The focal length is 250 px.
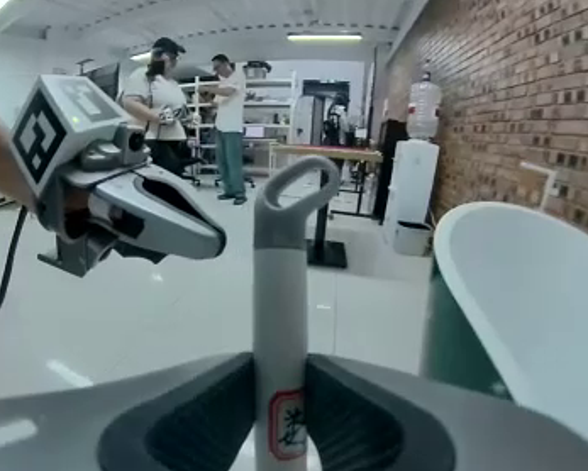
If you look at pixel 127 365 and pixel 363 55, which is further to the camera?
pixel 363 55

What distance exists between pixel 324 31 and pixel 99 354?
508.8cm

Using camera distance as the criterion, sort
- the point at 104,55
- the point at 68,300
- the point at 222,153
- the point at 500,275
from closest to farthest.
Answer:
the point at 500,275, the point at 68,300, the point at 222,153, the point at 104,55

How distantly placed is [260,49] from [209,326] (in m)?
4.941

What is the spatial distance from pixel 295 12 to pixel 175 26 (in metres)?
2.040

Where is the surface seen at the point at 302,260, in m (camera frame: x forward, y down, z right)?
(0.107, 0.010, 0.004)

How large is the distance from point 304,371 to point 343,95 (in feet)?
16.658

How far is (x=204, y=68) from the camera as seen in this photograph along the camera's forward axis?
4643 millimetres

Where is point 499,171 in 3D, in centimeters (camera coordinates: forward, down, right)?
(114.3, -33.4, 109.2)

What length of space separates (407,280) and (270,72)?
4555 mm

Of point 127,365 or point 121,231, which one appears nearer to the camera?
point 121,231

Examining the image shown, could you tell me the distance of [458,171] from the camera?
1.631m

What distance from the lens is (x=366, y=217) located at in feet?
8.594

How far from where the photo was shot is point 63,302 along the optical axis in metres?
1.035

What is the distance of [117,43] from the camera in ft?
11.656

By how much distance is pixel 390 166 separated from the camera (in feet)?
7.767

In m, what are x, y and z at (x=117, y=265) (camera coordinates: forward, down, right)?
(1.444, 0.195, -1.135)

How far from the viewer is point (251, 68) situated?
13.590 ft

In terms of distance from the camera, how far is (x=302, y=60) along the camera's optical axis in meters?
4.125

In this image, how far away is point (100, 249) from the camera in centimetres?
18.6

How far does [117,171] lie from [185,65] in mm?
5971

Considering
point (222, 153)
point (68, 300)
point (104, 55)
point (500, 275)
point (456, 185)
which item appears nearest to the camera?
point (500, 275)

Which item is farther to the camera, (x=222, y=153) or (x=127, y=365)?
(x=222, y=153)
